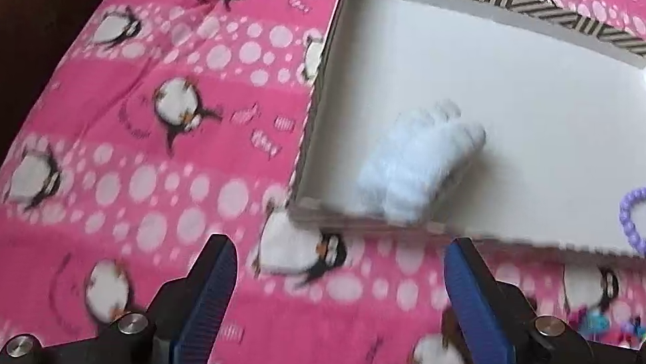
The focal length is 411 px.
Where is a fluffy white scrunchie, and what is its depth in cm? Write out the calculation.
Location: (421, 162)
Endpoints: (381, 139), (444, 189)
Apparent size = √((444 − 381)² + (189 − 139)²) = 80 px
Actual size ≈ 4.5 cm
Depth = focal length × actual size ÷ apparent size = 411 × 4.5 ÷ 80 = 23.1 cm
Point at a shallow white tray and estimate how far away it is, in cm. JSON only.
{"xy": [544, 85], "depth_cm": 31.1}
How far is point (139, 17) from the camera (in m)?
0.31
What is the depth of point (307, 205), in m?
0.21
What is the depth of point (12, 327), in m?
0.18
